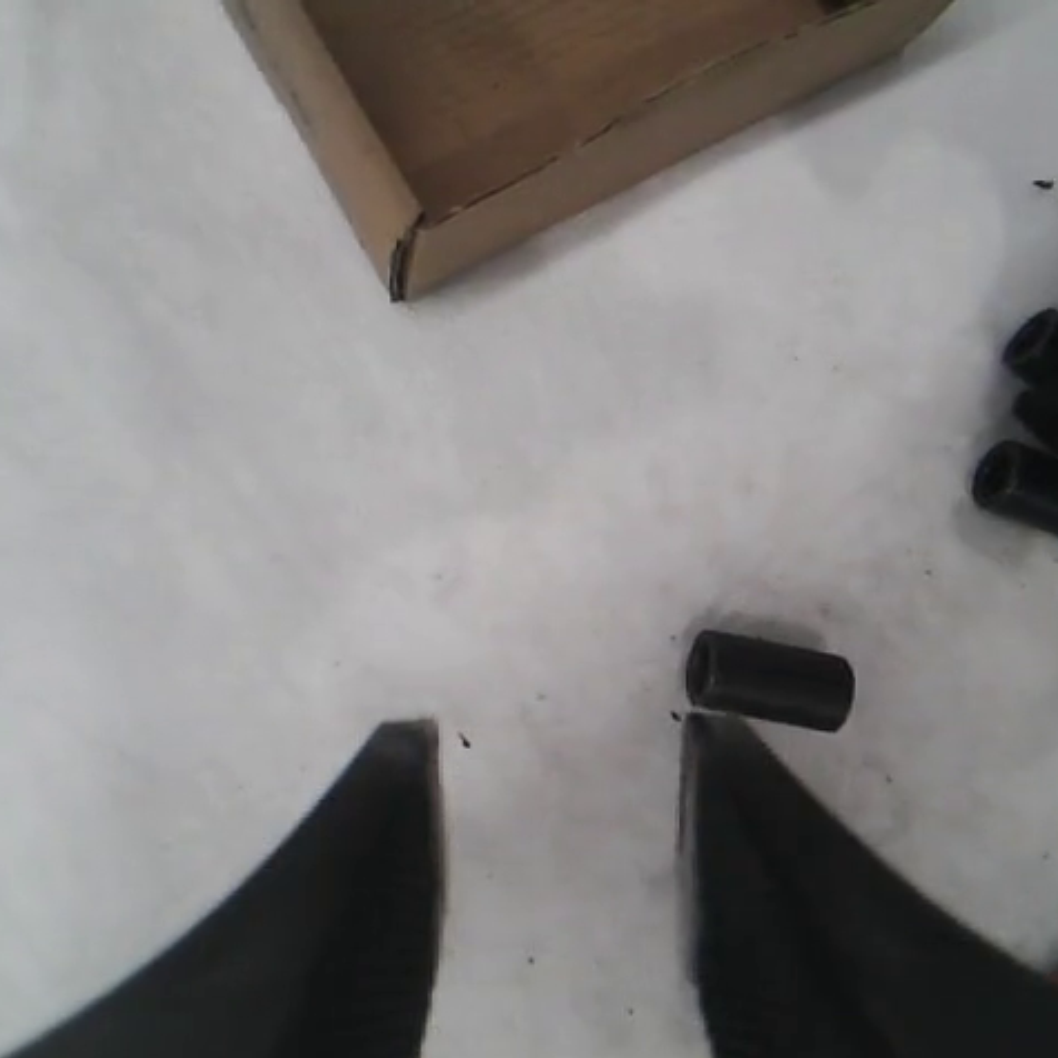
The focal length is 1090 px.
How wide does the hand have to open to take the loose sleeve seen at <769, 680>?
1.8 cm
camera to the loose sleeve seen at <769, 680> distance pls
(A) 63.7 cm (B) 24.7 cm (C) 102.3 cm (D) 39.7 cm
B
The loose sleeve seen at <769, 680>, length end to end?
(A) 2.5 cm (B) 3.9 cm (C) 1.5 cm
B
